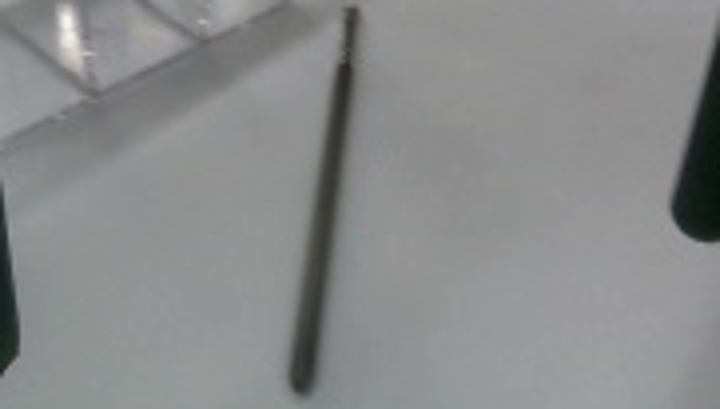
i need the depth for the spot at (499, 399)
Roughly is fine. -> Measured from the camera, the spot at (499, 399) is 197 millimetres away.
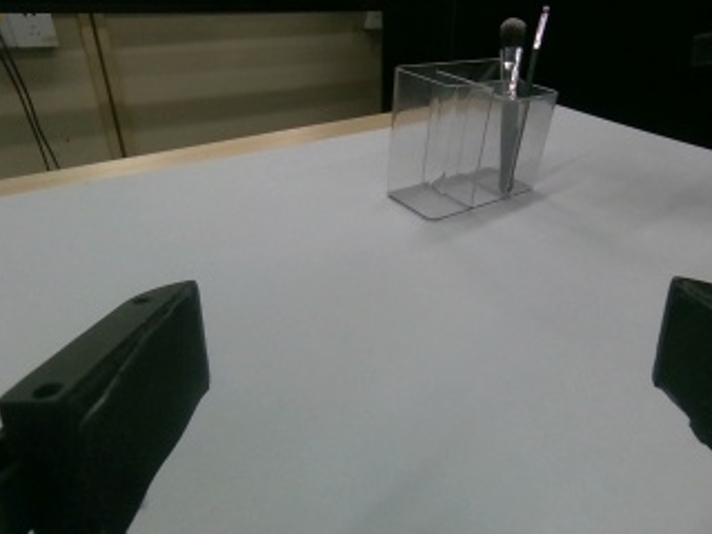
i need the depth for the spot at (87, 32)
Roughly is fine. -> Measured from the camera, the spot at (87, 32) is 1253 millimetres away.
